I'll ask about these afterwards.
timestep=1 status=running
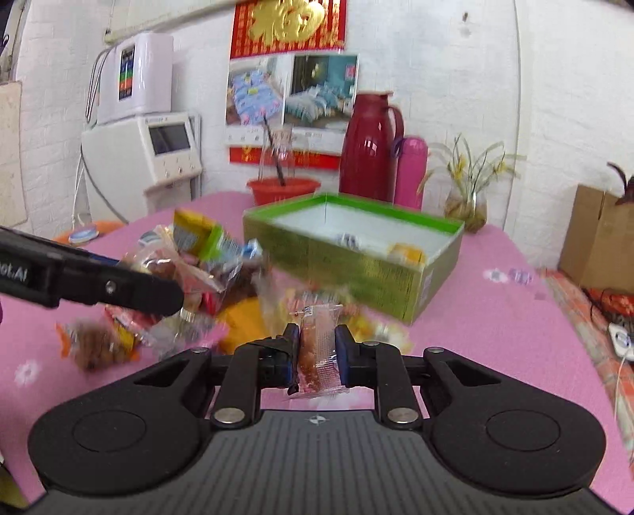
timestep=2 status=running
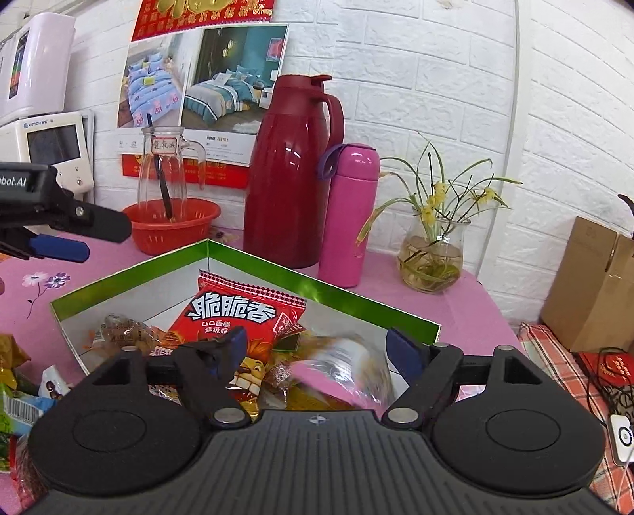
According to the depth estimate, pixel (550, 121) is 16 inches from the camera.
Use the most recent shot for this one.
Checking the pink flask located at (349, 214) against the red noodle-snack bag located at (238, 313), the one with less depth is the red noodle-snack bag.
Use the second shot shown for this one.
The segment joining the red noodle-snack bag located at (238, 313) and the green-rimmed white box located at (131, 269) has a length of 6 inches.
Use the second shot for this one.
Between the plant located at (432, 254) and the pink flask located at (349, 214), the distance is 6 inches.
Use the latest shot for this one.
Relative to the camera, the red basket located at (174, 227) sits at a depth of 16 inches.
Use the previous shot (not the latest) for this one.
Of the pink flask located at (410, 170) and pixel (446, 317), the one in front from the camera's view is pixel (446, 317).
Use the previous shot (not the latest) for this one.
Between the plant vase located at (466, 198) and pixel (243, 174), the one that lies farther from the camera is pixel (243, 174).
